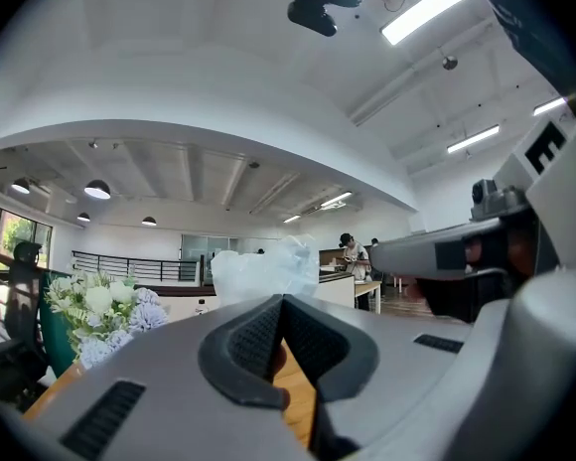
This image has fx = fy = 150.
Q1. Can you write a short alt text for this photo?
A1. A gripper's dark jaws in a bright white room, with flowers on the left and hanging lamps behind.

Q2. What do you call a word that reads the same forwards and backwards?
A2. It is called a palindrome.

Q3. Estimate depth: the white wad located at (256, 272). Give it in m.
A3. 0.12 meters

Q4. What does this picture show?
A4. It shows a wide-angle view past a grey gripper with black jaws toward a crumpled white object, a bunch of pale flowers, and a large white room with people in the background.

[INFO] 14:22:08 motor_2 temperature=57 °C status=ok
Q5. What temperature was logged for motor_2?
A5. 57 °C

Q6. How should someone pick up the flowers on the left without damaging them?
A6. Gently, by the stems

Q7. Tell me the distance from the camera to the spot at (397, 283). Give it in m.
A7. 3.95 meters

